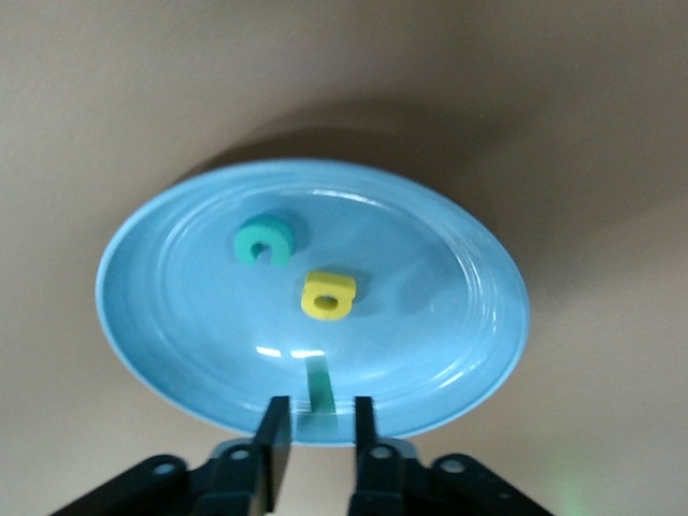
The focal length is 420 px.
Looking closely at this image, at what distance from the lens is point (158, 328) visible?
0.211m

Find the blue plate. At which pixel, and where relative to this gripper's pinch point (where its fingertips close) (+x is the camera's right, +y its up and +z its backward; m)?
[171,323], offset (-0.079, 0.031, -0.047)

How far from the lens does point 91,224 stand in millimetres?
185

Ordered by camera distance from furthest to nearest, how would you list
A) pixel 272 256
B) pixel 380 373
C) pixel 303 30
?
pixel 380 373
pixel 272 256
pixel 303 30

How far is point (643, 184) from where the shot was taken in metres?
0.167

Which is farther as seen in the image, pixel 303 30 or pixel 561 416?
pixel 561 416

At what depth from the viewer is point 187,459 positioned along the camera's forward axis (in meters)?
0.334

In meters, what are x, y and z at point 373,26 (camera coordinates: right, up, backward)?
(0.008, 0.076, -0.133)

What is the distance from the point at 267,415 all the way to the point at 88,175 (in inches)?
4.76

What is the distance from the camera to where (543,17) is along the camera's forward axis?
0.131 m

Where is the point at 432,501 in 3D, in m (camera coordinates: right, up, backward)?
(0.022, -0.061, -0.105)

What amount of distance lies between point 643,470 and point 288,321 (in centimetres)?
32.1

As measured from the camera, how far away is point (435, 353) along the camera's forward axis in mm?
226

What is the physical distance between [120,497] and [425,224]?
134 millimetres

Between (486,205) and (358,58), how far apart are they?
3.13 inches

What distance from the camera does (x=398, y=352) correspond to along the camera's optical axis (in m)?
0.228

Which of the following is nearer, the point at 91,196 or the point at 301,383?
the point at 91,196

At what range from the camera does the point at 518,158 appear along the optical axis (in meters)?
0.161
